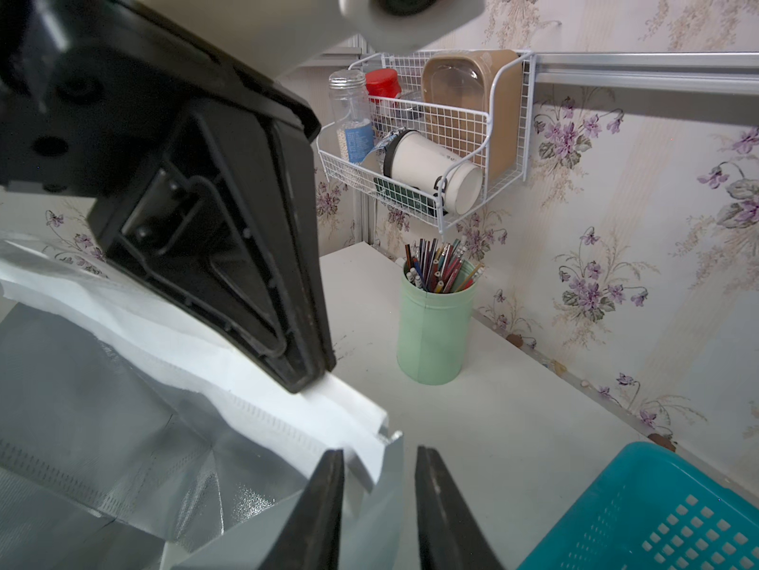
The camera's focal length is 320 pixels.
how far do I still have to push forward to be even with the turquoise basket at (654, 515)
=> 11.7 centimeters
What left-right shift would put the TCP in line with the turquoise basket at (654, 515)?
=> 26.2 centimeters right
